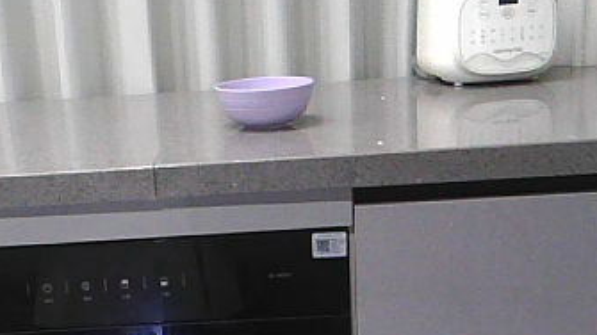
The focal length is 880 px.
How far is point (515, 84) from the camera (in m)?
1.383
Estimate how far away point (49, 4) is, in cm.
159.8
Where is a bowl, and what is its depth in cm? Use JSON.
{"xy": [268, 100], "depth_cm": 112.3}
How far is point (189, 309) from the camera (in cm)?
105.4
